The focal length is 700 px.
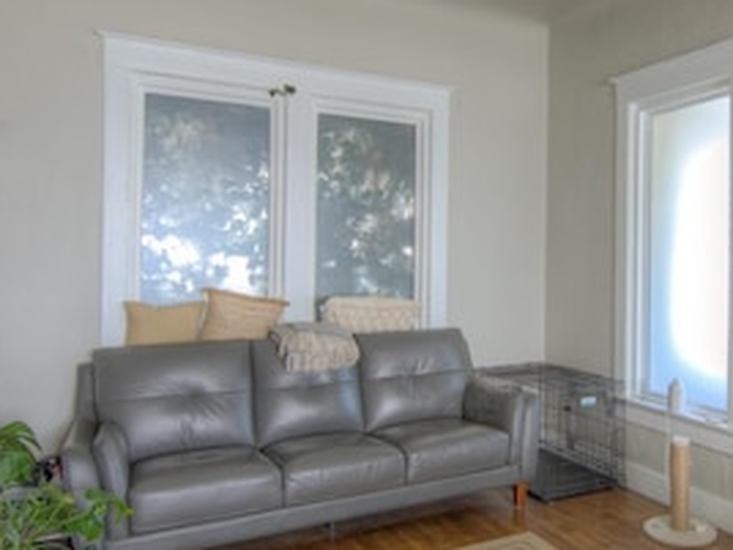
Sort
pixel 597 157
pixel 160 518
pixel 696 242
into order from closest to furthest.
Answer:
1. pixel 160 518
2. pixel 696 242
3. pixel 597 157

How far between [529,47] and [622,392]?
95.0 inches

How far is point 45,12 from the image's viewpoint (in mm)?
3825

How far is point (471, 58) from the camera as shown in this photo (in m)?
4.57

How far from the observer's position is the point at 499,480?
3498mm

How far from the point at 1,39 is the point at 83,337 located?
1.44 metres

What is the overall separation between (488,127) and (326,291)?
152 cm

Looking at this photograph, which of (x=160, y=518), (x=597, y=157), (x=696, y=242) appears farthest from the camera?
(x=597, y=157)

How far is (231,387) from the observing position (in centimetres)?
367

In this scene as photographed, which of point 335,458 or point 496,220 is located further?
point 496,220

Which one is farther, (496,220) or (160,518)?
(496,220)

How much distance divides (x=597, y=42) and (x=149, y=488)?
3.47 meters

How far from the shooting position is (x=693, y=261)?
352cm

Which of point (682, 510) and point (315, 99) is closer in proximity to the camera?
point (682, 510)

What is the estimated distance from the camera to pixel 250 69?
4087mm

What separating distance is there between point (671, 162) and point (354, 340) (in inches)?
79.3

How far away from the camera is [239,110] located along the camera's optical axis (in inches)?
162

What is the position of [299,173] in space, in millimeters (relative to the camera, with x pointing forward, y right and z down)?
(4171, -329, -565)

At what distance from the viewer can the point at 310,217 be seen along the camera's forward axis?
4193 millimetres

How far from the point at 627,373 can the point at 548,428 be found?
81 centimetres

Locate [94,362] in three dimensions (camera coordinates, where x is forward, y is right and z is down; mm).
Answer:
(3641, -1227, 425)

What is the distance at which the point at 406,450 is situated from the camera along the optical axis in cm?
338

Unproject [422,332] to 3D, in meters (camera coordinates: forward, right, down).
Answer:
(4.09, 0.36, 0.34)
